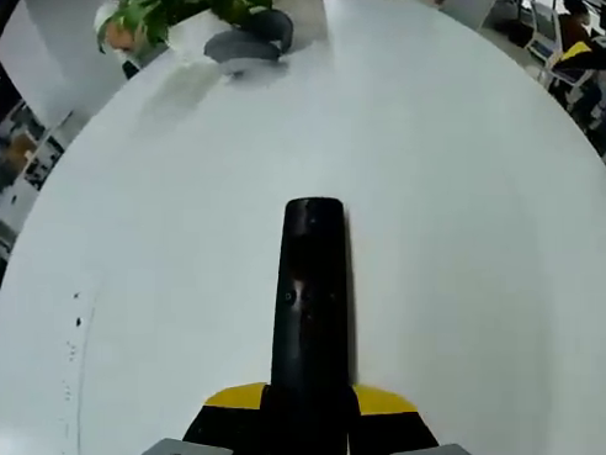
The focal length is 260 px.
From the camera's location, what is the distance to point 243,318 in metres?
0.152

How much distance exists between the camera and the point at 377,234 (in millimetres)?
164

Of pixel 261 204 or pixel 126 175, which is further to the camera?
pixel 126 175

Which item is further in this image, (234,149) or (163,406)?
(234,149)

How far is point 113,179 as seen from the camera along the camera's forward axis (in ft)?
0.948

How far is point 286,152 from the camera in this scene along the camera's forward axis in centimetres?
22.5

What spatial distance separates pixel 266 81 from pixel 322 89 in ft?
0.302

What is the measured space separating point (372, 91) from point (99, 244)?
0.349 meters

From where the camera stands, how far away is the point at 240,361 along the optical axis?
13.7 centimetres

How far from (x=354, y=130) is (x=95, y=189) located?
364 mm

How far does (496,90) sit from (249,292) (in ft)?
1.242

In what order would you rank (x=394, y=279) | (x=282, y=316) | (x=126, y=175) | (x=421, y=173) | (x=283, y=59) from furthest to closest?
(x=283, y=59) → (x=126, y=175) → (x=421, y=173) → (x=394, y=279) → (x=282, y=316)

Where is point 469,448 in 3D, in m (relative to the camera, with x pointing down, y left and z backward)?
(0.118, -0.092, -0.081)

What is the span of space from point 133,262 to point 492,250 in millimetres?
286

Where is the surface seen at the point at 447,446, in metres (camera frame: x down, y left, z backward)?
(0.061, -0.041, -0.045)

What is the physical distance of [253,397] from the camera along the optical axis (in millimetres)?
82

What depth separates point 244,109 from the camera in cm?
28.8

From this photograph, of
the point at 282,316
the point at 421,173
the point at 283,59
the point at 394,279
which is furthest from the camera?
the point at 283,59

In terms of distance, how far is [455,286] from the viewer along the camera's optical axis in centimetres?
13.5

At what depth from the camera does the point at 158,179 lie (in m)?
0.253

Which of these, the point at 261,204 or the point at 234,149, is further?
the point at 234,149

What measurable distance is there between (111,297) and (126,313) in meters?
0.031

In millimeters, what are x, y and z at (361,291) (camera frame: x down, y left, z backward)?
(37, -34, -147)
